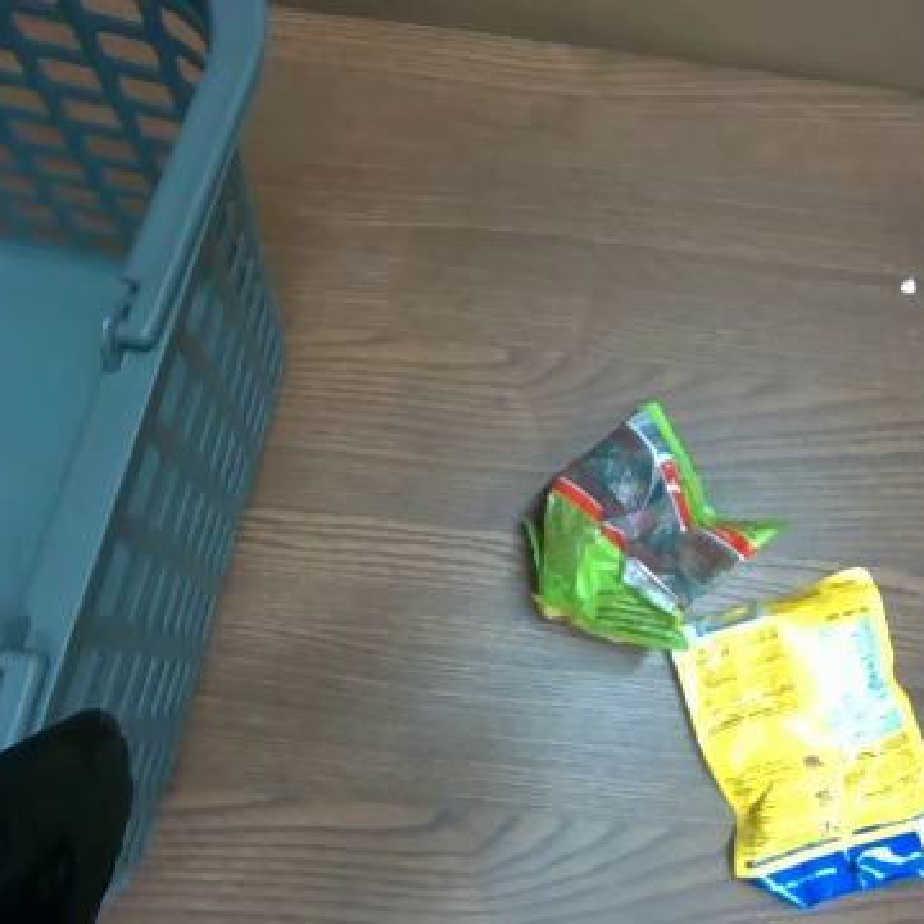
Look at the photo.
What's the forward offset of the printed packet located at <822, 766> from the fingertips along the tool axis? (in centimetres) 28.2 centimetres
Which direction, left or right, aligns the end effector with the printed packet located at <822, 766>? Right
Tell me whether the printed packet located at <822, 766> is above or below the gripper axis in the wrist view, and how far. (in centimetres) Down by 29.4 centimetres
